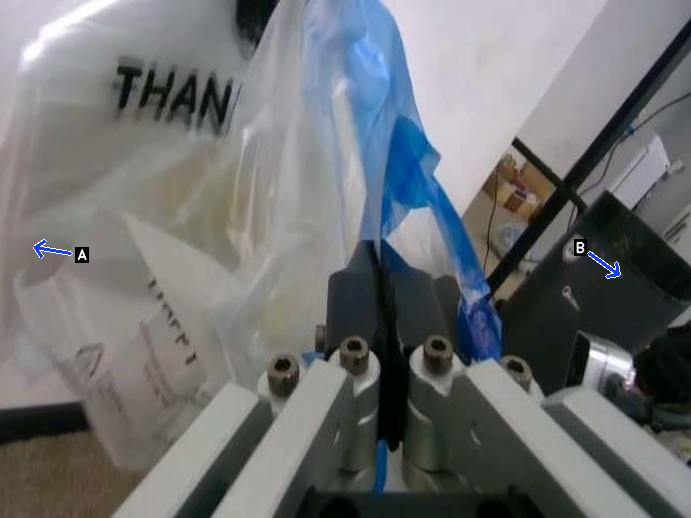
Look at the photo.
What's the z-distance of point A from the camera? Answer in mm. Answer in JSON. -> {"estimate_mm": 293}
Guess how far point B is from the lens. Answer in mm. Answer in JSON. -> {"estimate_mm": 626}
